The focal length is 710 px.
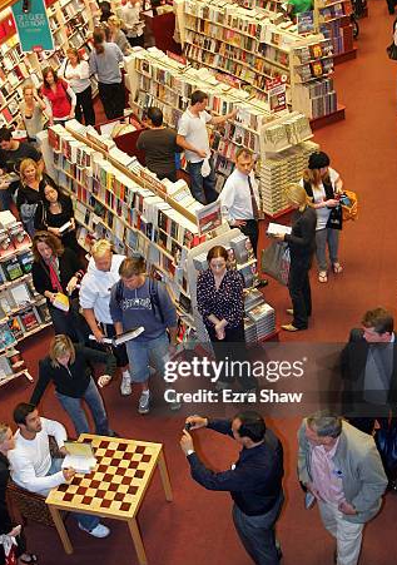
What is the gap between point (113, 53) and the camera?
10.6m

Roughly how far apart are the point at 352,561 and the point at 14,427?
336 centimetres

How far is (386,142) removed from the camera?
9979mm

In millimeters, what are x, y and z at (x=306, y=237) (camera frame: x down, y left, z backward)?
(-401, -956, -6288)

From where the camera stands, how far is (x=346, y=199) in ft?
22.8

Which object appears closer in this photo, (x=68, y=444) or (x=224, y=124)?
(x=68, y=444)

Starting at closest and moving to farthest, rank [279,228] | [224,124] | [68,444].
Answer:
[68,444]
[279,228]
[224,124]

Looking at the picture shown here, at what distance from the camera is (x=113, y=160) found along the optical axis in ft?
25.8

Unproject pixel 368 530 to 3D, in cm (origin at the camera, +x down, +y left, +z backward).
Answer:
(177, -122, -517)

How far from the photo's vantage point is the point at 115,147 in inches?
317

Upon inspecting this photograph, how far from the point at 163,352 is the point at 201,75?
4.99 meters

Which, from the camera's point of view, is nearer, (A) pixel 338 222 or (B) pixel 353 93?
(A) pixel 338 222

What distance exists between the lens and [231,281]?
18.5ft

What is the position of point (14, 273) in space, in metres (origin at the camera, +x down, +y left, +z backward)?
(-0.09, 1.80, -6.91)

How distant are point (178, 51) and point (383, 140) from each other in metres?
5.40

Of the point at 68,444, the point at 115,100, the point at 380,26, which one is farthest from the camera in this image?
the point at 380,26

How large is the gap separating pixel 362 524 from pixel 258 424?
3.16 feet

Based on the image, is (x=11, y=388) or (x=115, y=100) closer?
(x=11, y=388)

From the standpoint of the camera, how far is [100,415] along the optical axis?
19.3 ft

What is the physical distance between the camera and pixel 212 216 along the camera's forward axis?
638 centimetres

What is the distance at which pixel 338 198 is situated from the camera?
6.83 metres

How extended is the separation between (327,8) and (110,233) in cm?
670

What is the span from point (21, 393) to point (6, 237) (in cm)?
152
